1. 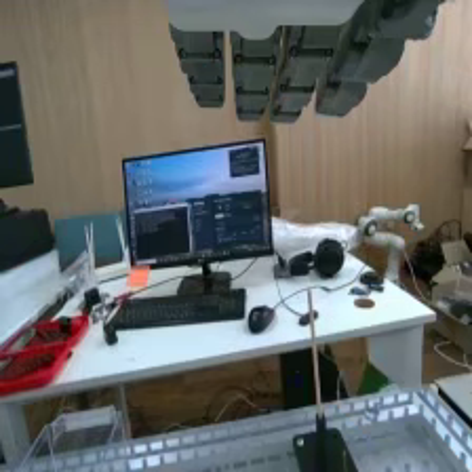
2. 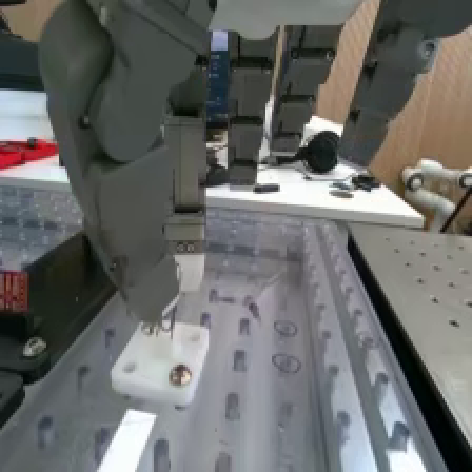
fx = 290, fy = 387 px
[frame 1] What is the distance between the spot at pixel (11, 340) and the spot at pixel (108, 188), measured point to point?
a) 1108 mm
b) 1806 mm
b) 1806 mm
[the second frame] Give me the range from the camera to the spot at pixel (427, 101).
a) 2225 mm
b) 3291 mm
a) 2225 mm
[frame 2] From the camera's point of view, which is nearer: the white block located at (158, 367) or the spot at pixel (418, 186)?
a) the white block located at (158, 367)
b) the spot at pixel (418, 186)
a) the white block located at (158, 367)
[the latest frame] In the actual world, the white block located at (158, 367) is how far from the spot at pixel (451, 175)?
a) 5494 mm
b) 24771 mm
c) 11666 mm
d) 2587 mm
d) 2587 mm
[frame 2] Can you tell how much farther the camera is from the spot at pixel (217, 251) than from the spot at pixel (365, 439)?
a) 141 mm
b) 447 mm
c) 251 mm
a) 141 mm
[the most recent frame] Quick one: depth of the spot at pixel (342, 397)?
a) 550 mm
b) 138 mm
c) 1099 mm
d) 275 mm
b) 138 mm
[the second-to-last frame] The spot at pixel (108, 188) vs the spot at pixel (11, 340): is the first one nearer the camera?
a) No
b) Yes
a) No
